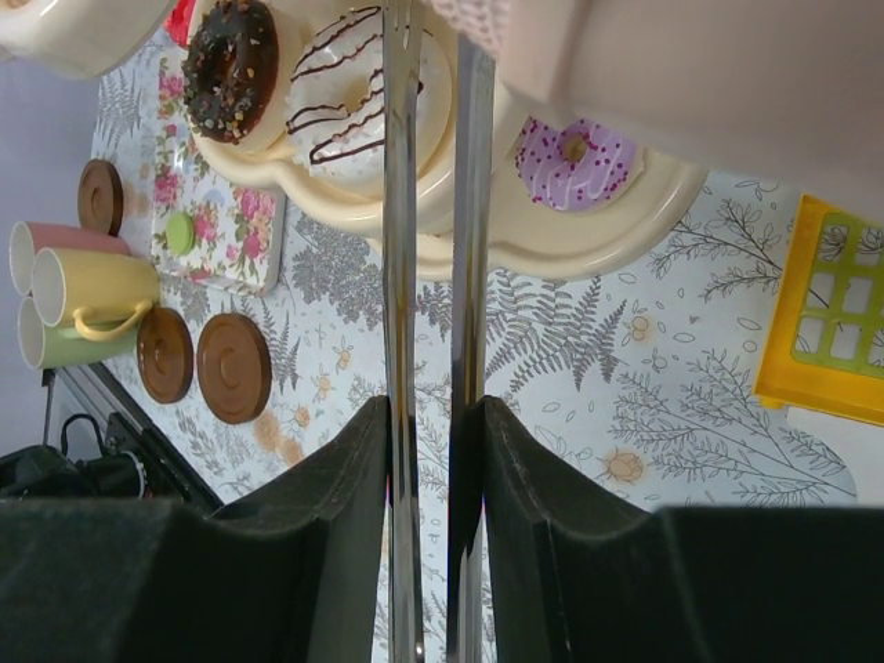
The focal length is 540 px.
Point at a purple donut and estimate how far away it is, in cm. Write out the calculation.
Pixel: (575, 169)
Opposite edges: (515, 163), (641, 166)
Size in the image = √((641 - 515)² + (166 - 163)²) = 126 px
Real size ≈ 6.8 cm
Depth = focal length · real size / size in the image = 540 · 6.8 / 126 = 29.1 cm
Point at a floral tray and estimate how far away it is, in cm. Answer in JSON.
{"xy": [238, 220], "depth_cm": 51.8}
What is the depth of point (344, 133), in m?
0.203
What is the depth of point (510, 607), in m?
0.082
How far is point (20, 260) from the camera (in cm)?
60.5
